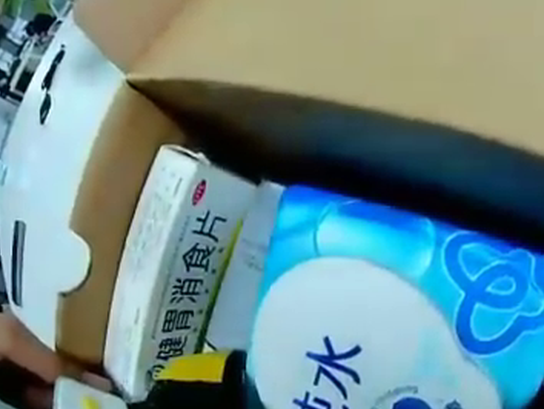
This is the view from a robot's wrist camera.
In camera coordinates, the point at (434,186) has a depth of 7 cm.
Measured in 3D, the distance from the point at (160,200) to the point at (329,377) is 9 cm.
The distance between the camera and the point at (192,71) comes out to 9 cm.
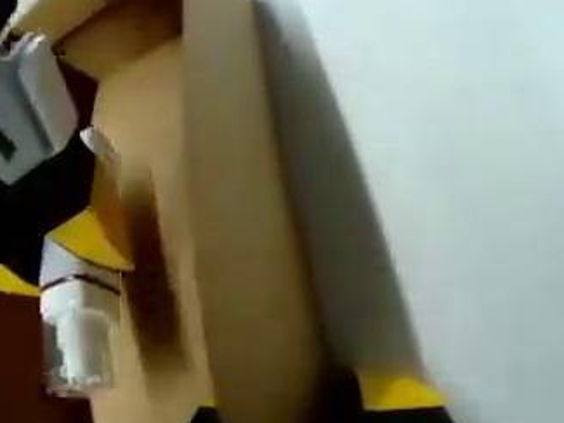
In camera coordinates, the point at (288,158) has a depth of 16 cm.
Measured in 3D, the distance from the point at (445,19) to the point at (288,158) is 11 cm.
The distance between the camera and the point at (282,118) comes out to 17 cm.
